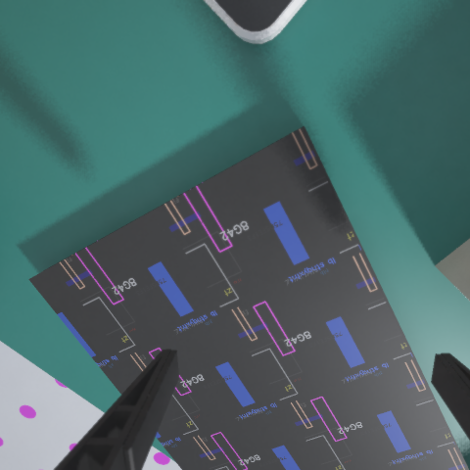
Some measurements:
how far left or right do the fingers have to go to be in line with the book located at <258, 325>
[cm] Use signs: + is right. -1.6
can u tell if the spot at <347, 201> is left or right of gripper right
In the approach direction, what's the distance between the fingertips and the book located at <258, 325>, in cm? 3.5
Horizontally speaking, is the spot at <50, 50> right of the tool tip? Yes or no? no
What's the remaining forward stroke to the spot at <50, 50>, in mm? 42
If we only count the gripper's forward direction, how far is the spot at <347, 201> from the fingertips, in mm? 39
